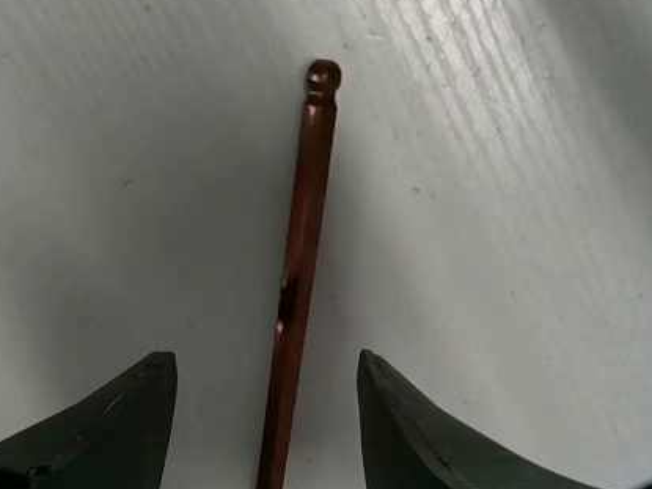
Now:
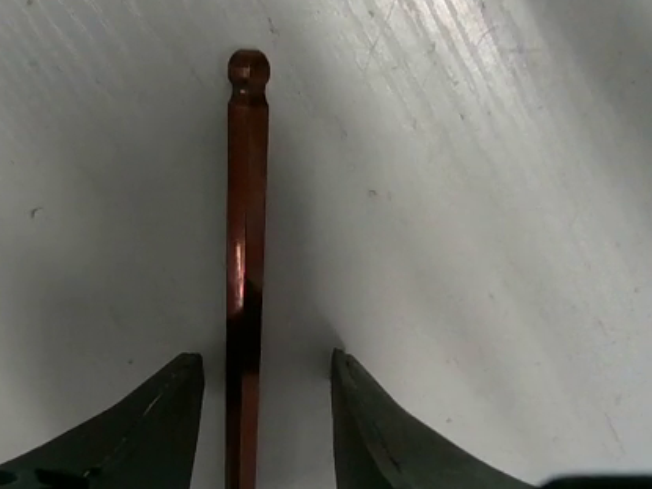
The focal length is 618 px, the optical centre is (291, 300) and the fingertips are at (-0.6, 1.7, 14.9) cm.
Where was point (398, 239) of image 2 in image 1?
[435, 234]
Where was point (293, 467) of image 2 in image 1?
[323, 434]
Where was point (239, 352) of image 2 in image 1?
[290, 327]
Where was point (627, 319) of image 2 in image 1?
[631, 322]
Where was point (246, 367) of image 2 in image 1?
[293, 340]
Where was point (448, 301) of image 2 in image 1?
[475, 292]
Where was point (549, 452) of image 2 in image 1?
[556, 441]
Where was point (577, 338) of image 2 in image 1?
[586, 336]
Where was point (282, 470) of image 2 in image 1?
[313, 436]
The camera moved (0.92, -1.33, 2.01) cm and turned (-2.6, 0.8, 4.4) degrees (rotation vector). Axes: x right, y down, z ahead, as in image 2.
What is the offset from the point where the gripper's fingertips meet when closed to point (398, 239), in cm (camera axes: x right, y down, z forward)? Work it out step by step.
Same point in image 1: (435, 234)
Lens distortion: small
Corrected for the turn = (435, 234) rotated by (2.6, -0.8, -4.4) degrees = (420, 195)
Parallax in y = 195 − 239 = -44 px
Pixels from centre = 195 − 300 = -105 px
Depth = (focal length × move down − pixels from centre × move ahead) ÷ parallax = (618 × (-1.33) − (-105) × 2.01) ÷ (-44) = (-821.94 − (-211.05)) ÷ (-44) = -610.89 ÷ (-44) = 13.9 cm
Right of the camera = (x − centre x) × depth ÷ focal length = (398 − 291) × 13.9 ÷ 618 = 2.4 cm
Down from the camera = (y − centre y) × depth ÷ focal length = (239 − 300) × 13.9 ÷ 618 = -1.4 cm
From the fingertips = (right, down, depth) − fingertips = (2.4, -1.4, 13.9) − (-0.6, 1.7, 14.9) = (3.0, -3.1, -1.0) cm
If I closed now, would that point be between the fingertips? no
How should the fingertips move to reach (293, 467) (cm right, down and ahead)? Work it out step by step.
Same point in image 1: (323, 434)
Lens distortion: small
Corrected for the turn = (323, 434) rotated by (2.6, -0.8, -4.4) degrees = (323, 402)
Parallax in y = 402 − 467 = -65 px
Pixels from centre = 402 − 300 = 102 px
Depth = (focal length × move down − pixels from centre × move ahead) ÷ parallax = (618 × (-1.33) − 102 × 2.01) ÷ (-65) = (-821.94 − 205.02) ÷ (-65) = -1026.96 ÷ (-65) = 15.8 cm
Right of the camera = (x − centre x) × depth ÷ focal length = (293 − 291) × 15.8 ÷ 618 = 0.1 cm
Down from the camera = (y − centre y) × depth ÷ focal length = (467 − 300) × 15.8 ÷ 618 = 4.3 cm
From the fingertips = (right, down, depth) − fingertips = (0.1, 4.3, 15.8) − (-0.6, 1.7, 14.9) = (0.7, 2.6, 0.9) cm
If I closed now, would that point be between the fingertips? no
